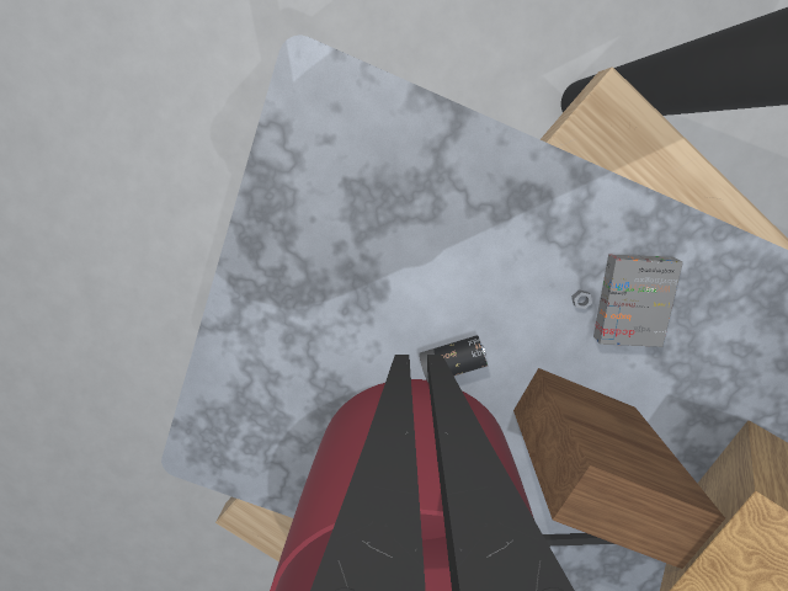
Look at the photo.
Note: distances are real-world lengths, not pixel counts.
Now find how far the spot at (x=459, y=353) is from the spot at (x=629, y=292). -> approx. 13.5 centimeters
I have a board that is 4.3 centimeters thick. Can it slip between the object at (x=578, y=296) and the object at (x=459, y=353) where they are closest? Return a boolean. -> true
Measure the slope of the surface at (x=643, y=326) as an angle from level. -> approx. 0°
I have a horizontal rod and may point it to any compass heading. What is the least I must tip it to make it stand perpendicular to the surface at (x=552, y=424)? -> approx. 0°
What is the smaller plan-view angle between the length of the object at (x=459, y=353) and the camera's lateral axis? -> approx. 20°
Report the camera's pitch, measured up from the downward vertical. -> approx. 19°
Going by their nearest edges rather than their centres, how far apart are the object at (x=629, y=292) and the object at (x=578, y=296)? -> approx. 0.8 centimeters
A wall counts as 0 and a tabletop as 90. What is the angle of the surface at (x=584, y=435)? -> approx. 0°
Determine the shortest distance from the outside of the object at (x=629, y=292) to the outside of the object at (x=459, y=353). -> approx. 8.8 centimeters
